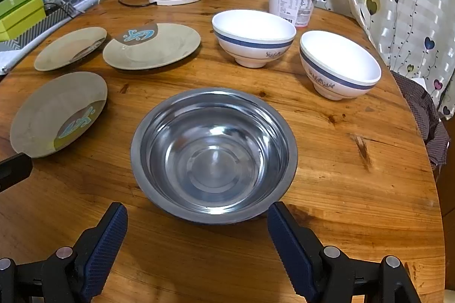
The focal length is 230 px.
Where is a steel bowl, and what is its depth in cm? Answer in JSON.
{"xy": [215, 156], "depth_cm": 20.9}
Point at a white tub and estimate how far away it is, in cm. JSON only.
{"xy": [293, 1], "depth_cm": 34.3}
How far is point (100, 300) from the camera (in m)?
0.135
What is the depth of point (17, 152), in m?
0.211
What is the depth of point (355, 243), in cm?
14.9
